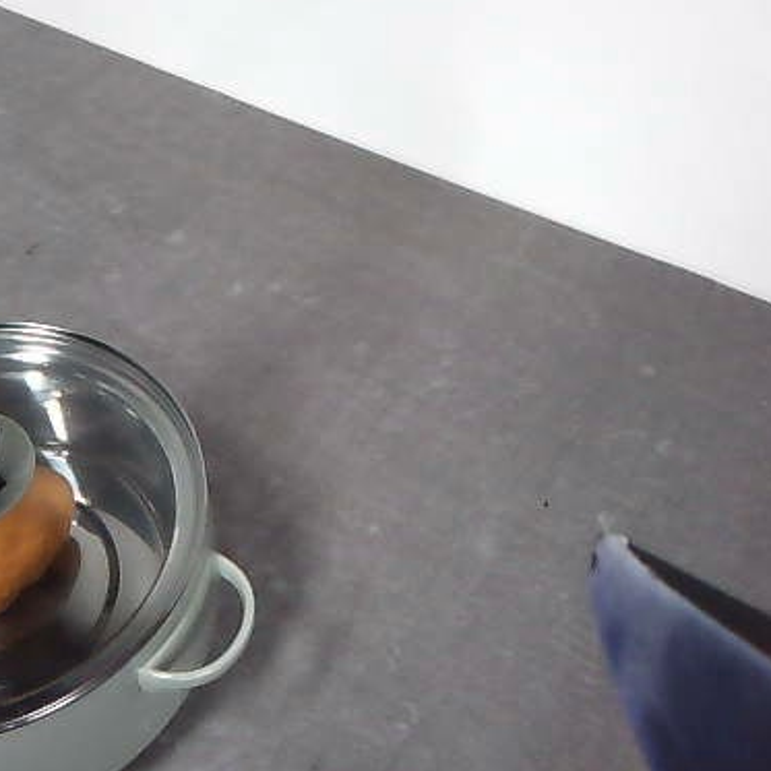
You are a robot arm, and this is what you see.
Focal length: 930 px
gripper to the potato seen at (9, 542): go left or go right? Tell me briefly.
=> Left, I think.
Can you confirm the lid seen at (112, 441) lies to the right of the end effector? Write 1 for yes and 0 for no.
=> 0
In gripper coordinates, how is the pot seen at (69, 730) offset from the fingertips? Reply in plain English.
=> 0.092 metres left, 0.236 metres down and 0.226 metres forward, relative to the hand.
Along the tool's pointing axis, how far past the tip is the lid seen at (112, 441)? Tell me briefly.
=> Looks like 0.372 metres.
How far does the hand need to go straight ahead to be even with the potato seen at (9, 542)? Tell me briefly.
=> Roughly 0.318 metres ahead of the tips.
